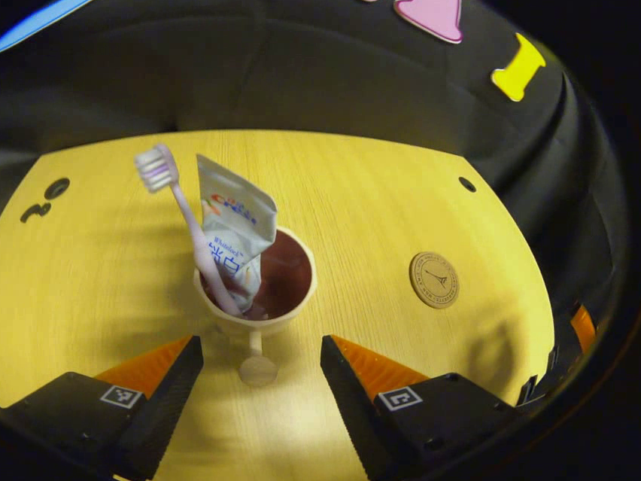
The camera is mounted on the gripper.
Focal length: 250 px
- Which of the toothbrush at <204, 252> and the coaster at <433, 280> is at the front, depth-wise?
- That would be the toothbrush.
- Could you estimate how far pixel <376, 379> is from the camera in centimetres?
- Estimated at 9.3 cm.
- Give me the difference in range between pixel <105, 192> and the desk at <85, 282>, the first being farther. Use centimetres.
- About 7.0 cm.
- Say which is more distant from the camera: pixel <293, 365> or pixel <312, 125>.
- The more distant is pixel <312, 125>.
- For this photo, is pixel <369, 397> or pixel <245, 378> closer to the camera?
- The nearer one is pixel <369, 397>.
